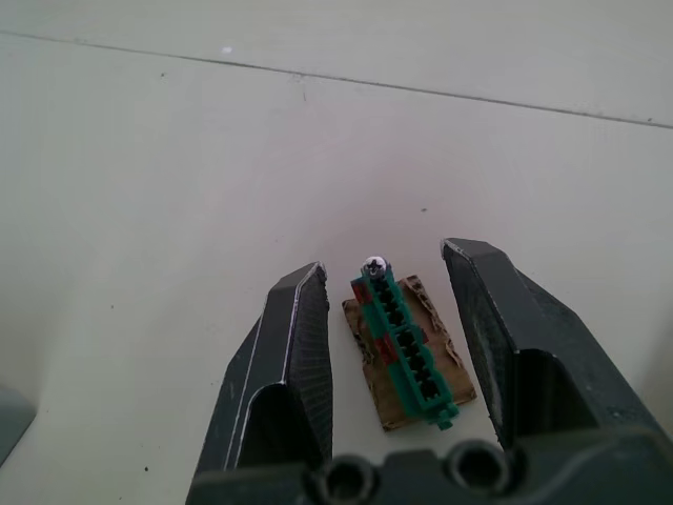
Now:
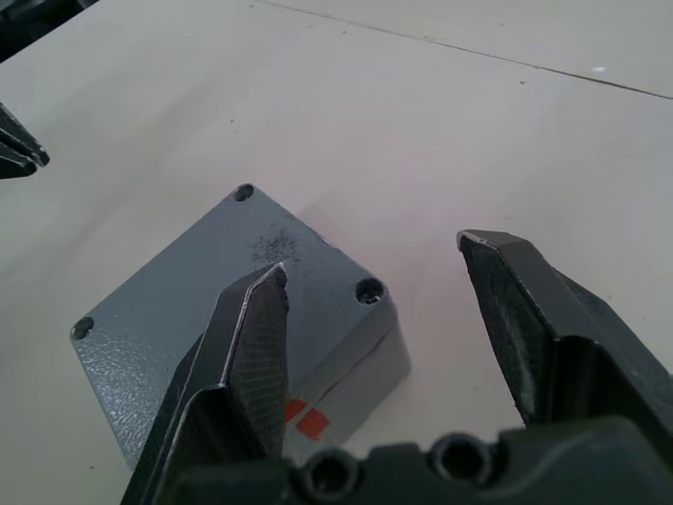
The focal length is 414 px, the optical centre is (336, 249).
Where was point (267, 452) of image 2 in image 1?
on the gripper
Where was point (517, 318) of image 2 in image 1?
on the gripper
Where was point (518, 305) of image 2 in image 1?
on the gripper
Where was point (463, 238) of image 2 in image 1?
on the gripper
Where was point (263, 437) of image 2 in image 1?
on the gripper
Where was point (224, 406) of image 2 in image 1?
on the gripper
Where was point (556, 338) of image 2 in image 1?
on the gripper
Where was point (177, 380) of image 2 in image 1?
on the gripper
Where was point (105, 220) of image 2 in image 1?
out of view
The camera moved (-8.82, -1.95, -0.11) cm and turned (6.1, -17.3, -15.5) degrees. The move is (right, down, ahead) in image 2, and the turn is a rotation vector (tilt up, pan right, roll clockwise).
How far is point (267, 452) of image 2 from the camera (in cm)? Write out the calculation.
Same point in image 1: it moves with the camera, so can't triangulate
Depth by eye ≈ 7.0 cm
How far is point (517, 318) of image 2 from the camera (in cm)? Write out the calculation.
Same point in image 1: it moves with the camera, so can't triangulate
Depth by eye ≈ 7.0 cm
